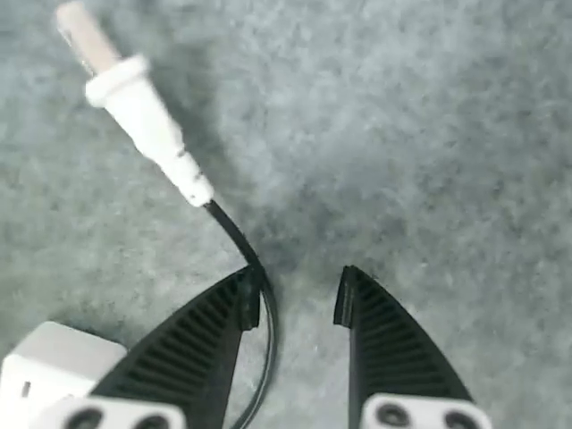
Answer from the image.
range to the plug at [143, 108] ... 10.7 centimetres
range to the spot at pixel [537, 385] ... 14.7 centimetres
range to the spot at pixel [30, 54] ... 11.3 centimetres
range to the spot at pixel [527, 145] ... 12.1 centimetres
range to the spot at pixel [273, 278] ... 13.5 centimetres
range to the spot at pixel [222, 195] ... 12.6 centimetres
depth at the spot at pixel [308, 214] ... 12.8 centimetres
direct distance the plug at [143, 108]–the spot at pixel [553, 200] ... 12.4 centimetres
